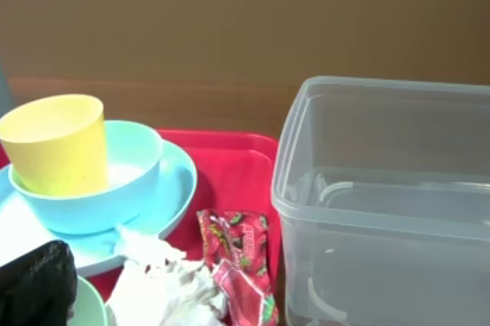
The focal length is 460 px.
Sliding the yellow cup straight sideways out of the frame, which way is the longer trip, right or left?
right

If I add a logo on one half, which half keeps it off the yellow cup, right or left?
right

